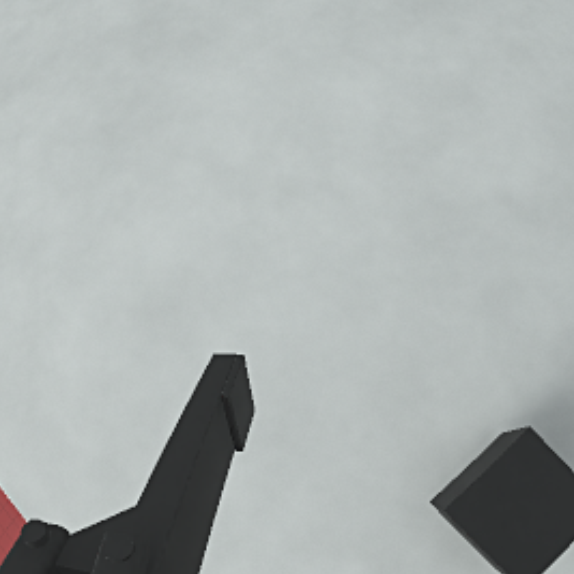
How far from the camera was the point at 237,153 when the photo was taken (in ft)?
1.073

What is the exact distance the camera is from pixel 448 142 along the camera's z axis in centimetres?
31.1

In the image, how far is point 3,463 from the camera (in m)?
0.285

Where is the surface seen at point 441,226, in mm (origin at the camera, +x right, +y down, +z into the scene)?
(86, -34, 294)

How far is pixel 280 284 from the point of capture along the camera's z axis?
0.296m

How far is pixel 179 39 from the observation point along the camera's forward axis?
0.367 metres

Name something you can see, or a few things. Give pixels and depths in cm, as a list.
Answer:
- block (519, 506): 19.7 cm

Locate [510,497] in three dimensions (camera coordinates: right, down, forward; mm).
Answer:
(88, 89, 198)

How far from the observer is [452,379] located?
267mm

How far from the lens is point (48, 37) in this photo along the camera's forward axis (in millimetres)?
391

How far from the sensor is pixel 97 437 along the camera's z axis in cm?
28.3
